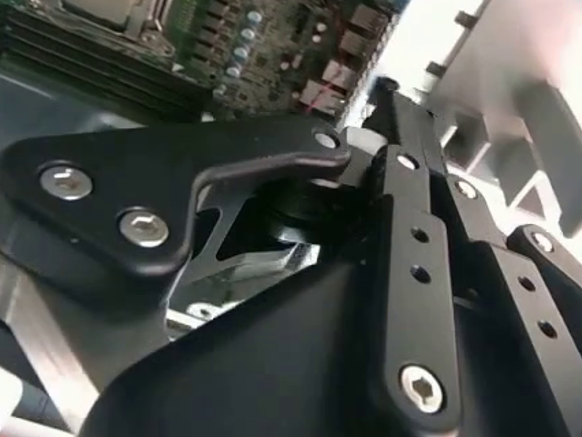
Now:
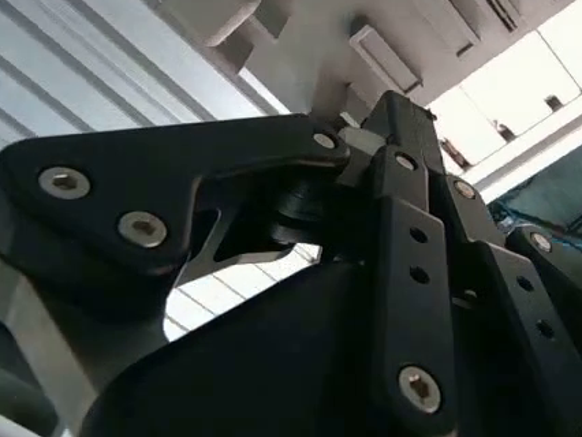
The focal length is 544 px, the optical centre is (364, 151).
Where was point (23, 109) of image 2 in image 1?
hidden
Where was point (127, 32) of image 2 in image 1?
hidden
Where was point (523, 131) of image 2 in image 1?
out of view
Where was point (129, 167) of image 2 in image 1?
on the gripper
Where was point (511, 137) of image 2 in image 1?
out of view
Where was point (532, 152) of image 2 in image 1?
out of view
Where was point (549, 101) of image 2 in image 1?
out of view
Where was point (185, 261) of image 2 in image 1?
on the gripper
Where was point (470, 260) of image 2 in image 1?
on the gripper
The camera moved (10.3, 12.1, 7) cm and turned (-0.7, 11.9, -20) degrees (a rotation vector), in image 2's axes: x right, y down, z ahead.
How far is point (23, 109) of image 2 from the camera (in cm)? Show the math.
In image 1: hidden, so can't triangulate
Depth by eye ≈ 40.2 cm
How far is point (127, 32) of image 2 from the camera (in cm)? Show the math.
In image 1: hidden, so can't triangulate
Depth by eye ≈ 36.7 cm
